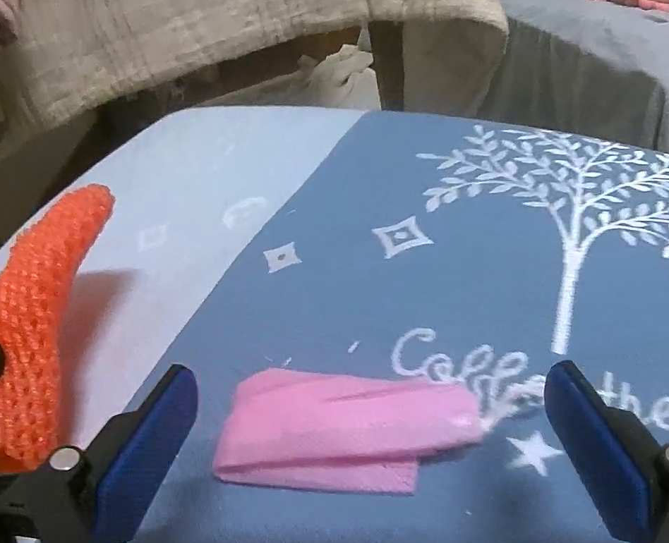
Query: camera distance: the point at x=461, y=212 less than the point at x=18, y=372?
Result: No.
Query: camera distance: the point at x=191, y=412 less than the point at x=341, y=9?
Result: Yes.
Query: camera distance: the point at x=200, y=498 less than the point at x=295, y=151?
Result: Yes.
Query: Along the viewing direction, how far away is the point at x=516, y=447? Measure in m.
Result: About 0.135 m from the camera.
Query: Could you tell me how far apart the point at x=18, y=372 and the point at x=461, y=212 really are? Measure in m.
Result: Roughly 0.236 m in a straight line.
